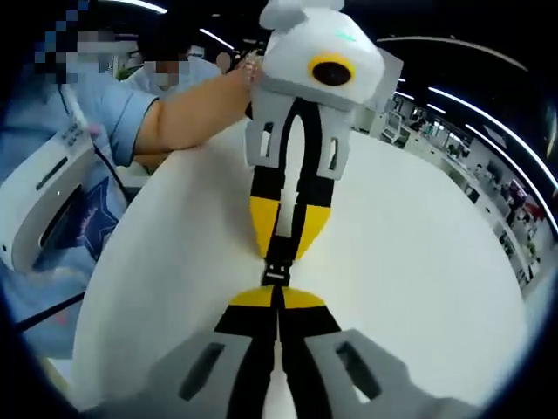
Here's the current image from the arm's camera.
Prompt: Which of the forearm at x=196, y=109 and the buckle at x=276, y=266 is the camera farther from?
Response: the forearm

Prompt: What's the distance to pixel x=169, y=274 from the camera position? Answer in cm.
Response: 11.6 cm

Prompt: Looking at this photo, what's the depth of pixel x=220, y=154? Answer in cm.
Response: 26.5 cm

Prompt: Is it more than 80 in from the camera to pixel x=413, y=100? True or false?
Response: true

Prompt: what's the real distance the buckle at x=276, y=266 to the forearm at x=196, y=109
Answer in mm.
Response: 224 mm

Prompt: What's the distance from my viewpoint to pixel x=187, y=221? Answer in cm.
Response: 15.7 cm

